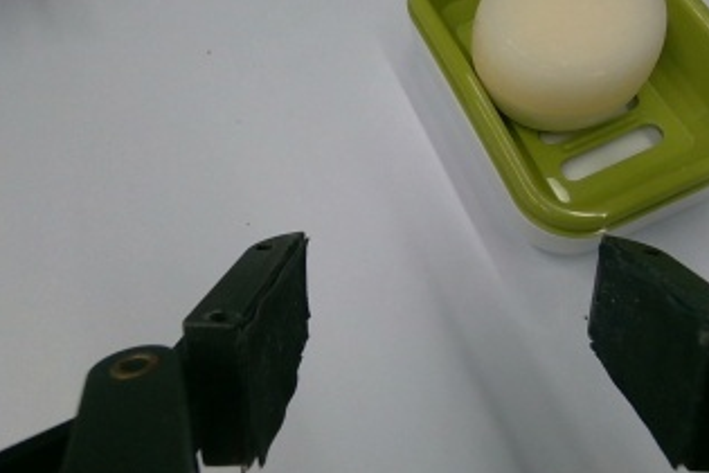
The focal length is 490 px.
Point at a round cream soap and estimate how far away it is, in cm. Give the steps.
Location: (570, 23)
Edges: (473, 45), (660, 45)
Span in pixels = 660 − 473 = 187 px
Physical span ≈ 6.2 cm
Depth = focal length × physical span ÷ span in pixels = 490 × 6.2 ÷ 187 = 16.2 cm
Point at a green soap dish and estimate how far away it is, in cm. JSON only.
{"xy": [696, 129], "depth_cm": 18.2}
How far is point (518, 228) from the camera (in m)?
0.189
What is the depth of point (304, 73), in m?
0.228
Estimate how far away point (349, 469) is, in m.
0.167
